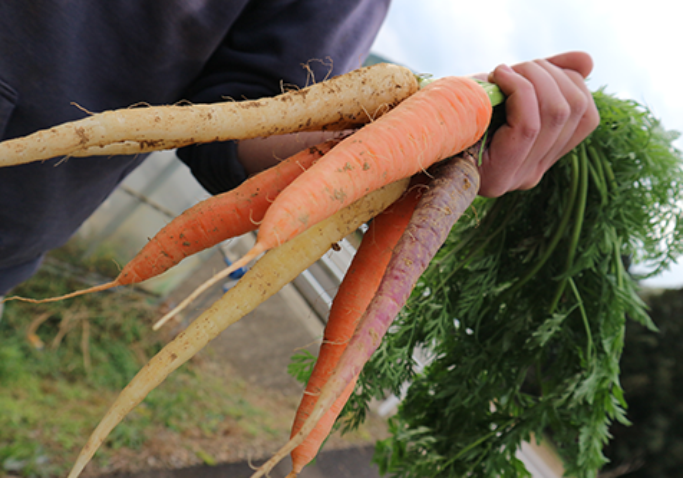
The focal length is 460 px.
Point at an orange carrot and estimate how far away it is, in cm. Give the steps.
Pixel: (208, 223)
Edges: (7, 297), (337, 142)
Apparent size = sqrt((337 - 7)^2 + (297 - 142)^2) = 365 px
Actual size ≈ 22.0 cm
Distance = focal length * actual size / apparent size = 460 * 22.0 / 365 = 27.7 cm
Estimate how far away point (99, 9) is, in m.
0.311
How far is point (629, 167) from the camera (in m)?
0.381
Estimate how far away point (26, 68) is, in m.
0.299
